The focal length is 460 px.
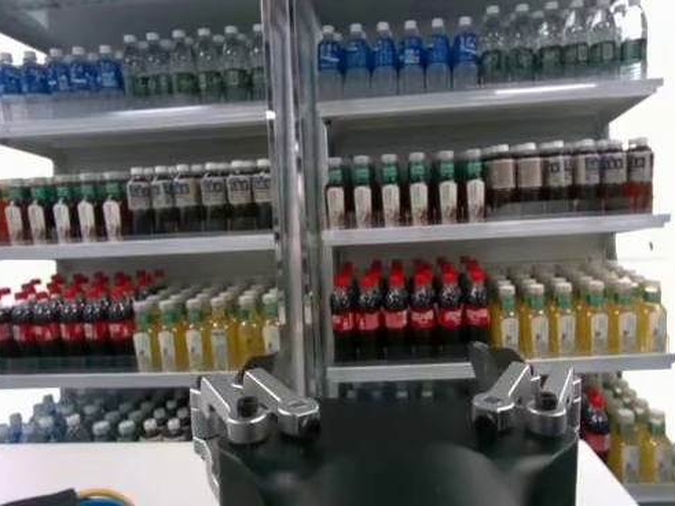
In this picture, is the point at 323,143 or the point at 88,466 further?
the point at 323,143

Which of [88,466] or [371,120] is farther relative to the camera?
[371,120]

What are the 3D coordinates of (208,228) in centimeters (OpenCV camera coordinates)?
(-35.0, -6.5, 127.5)

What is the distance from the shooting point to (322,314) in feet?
4.00

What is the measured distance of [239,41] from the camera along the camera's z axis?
1.26m

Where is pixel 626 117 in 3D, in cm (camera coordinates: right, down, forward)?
(97.3, -45.6, 146.4)

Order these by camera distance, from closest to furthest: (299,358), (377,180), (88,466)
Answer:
1. (88,466)
2. (299,358)
3. (377,180)

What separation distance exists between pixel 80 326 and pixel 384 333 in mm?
833

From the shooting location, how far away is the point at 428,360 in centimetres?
116.5

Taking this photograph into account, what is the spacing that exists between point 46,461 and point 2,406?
182.2 cm

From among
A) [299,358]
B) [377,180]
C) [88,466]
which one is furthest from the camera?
[377,180]

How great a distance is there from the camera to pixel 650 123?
1456 millimetres

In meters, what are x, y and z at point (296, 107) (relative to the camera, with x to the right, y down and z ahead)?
(-0.094, -0.338, 1.076)

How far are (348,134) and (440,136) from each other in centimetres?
29.8

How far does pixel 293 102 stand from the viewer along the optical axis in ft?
3.51

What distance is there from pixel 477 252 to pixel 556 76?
0.56 m

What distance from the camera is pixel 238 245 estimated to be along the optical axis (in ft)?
3.97

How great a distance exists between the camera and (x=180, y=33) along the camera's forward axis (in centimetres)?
127.3

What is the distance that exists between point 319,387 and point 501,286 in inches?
20.98

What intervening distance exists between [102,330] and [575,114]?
4.923 feet

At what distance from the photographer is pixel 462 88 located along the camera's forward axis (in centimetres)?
119.8

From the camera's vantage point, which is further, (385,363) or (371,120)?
(371,120)

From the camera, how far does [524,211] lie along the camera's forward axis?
1.15 meters
